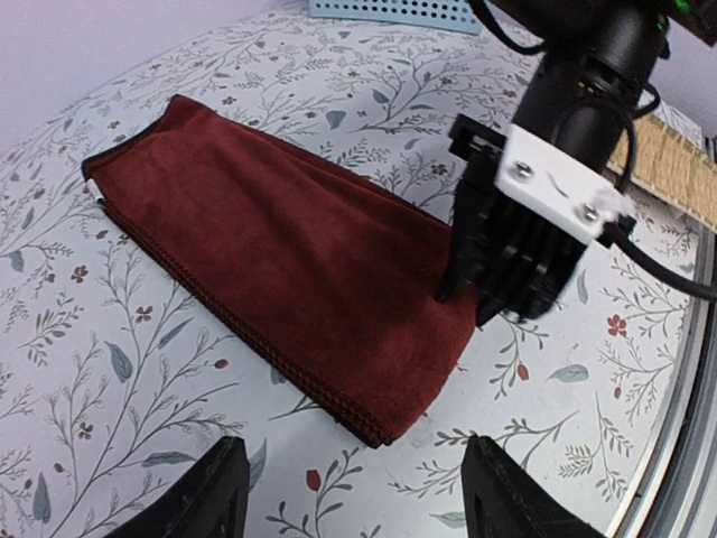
Pixel (98, 404) — depth? I need it in cm.
Depth: 18.9 centimetres.
what is distance of pixel (325, 290) to the camera
I need it in cm.
22.3 centimetres or so.
I need the depth offset of pixel (463, 202) relative to pixel (527, 476), please. I need it in cm.
Roughly 11.1 centimetres.
Given pixel (241, 409) and pixel (566, 300), return the one closer to the camera.
pixel (241, 409)
I need the actual distance from pixel (463, 202) to pixel (98, 404), not the on-screen one. I need it in cm.
It comes to 24.2 centimetres.
How far from the camera would you say pixel (495, 360) is? I need it in cm.
21.1 centimetres, roughly.
